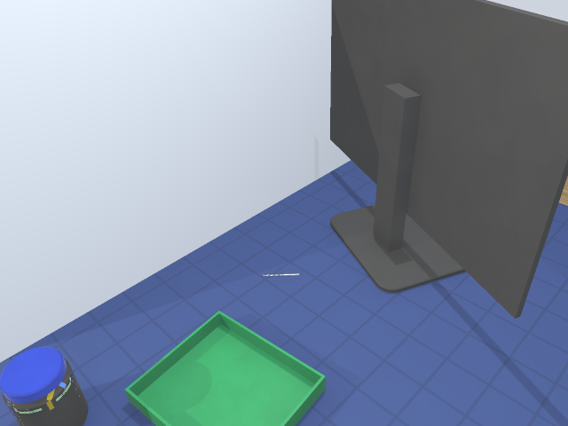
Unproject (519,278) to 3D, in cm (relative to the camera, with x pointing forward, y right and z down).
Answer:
(56.3, 27.5, 7.6)

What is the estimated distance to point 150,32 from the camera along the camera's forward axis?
2.362ft

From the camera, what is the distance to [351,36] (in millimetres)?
816

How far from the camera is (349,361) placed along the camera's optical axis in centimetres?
64.3

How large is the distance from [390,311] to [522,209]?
0.845 ft

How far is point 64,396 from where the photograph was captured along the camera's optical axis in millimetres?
538

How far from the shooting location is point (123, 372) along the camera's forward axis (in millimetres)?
645

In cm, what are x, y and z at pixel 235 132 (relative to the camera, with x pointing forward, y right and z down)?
(91.9, -9.2, -15.3)

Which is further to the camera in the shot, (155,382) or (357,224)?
(357,224)

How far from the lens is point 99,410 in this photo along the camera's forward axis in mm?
599

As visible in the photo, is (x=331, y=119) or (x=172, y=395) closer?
(x=172, y=395)

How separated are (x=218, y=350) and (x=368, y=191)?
479 mm

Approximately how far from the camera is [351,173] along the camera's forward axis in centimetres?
104.9

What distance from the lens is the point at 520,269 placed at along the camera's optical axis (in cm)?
55.8

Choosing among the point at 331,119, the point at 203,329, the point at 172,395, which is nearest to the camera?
the point at 172,395

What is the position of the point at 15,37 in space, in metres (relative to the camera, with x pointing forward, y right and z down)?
(0.597, -0.333, -0.217)

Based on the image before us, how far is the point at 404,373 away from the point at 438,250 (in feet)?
0.838

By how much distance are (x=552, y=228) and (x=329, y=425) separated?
1.843ft

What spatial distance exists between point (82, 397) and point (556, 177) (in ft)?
1.916

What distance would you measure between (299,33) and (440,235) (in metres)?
0.493

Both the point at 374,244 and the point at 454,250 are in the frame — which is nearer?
the point at 454,250

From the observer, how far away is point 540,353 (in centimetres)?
64.0

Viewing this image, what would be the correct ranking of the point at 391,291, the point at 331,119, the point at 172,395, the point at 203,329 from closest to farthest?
the point at 172,395, the point at 203,329, the point at 391,291, the point at 331,119
